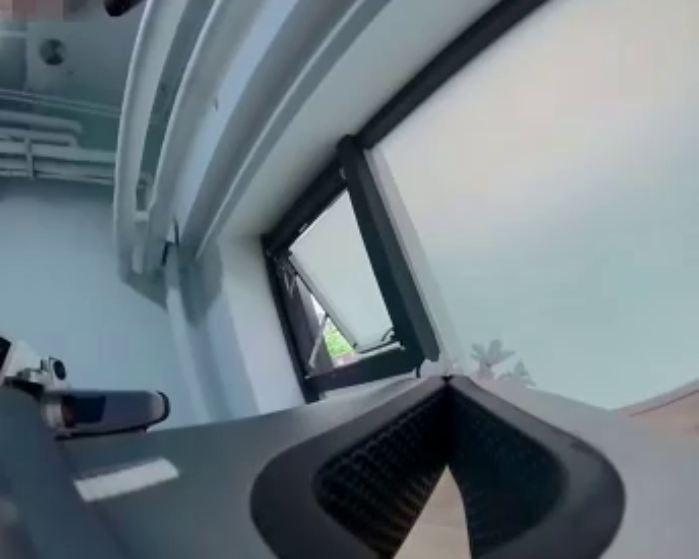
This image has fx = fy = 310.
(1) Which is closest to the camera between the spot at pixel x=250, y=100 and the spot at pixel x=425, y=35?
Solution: spot at pixel x=425, y=35
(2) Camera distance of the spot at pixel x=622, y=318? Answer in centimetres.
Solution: 58.1
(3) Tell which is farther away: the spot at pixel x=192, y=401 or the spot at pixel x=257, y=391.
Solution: spot at pixel x=192, y=401
